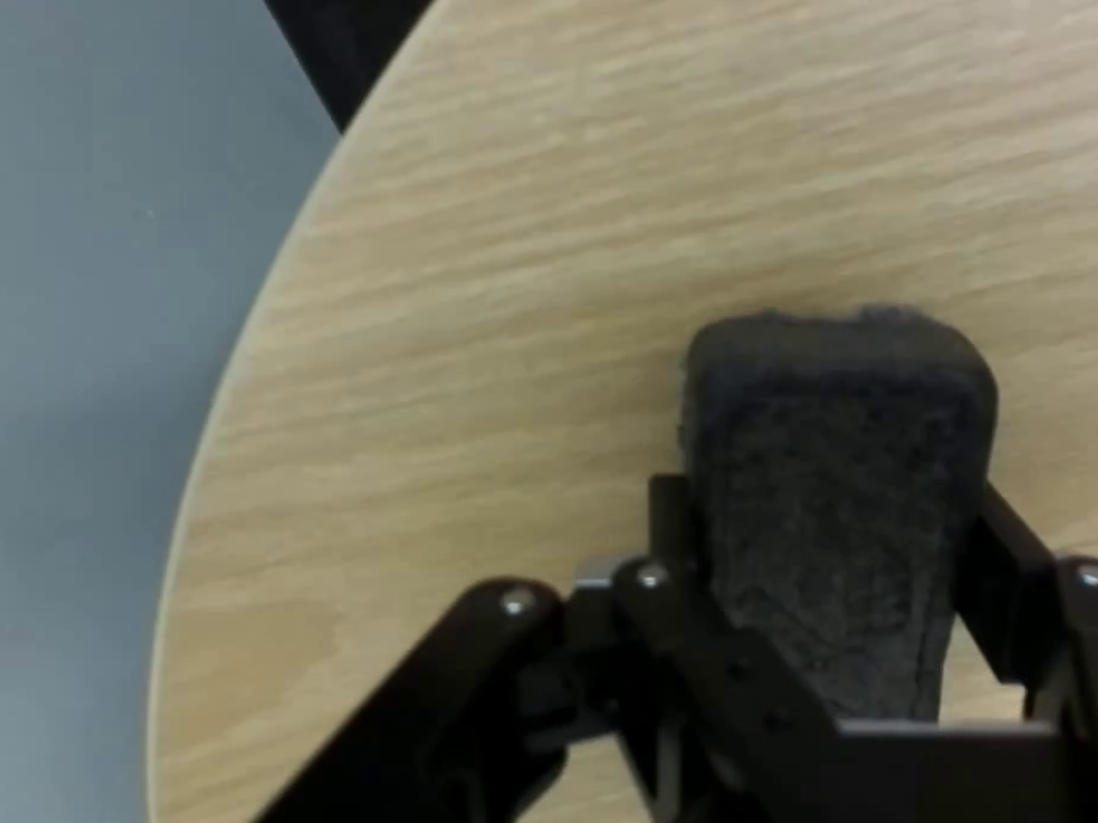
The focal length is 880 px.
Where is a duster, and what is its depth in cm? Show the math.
Location: (839, 502)
Edges: (691, 497), (975, 520)
Span in the image = √((975 - 691)² + (520 - 497)²) = 285 px
True span ≈ 4.7 cm
Depth = focal length · true span / span in the image = 880 · 4.7 / 285 = 14.5 cm
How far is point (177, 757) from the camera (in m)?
0.214
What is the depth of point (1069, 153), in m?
0.154
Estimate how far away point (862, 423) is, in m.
0.139
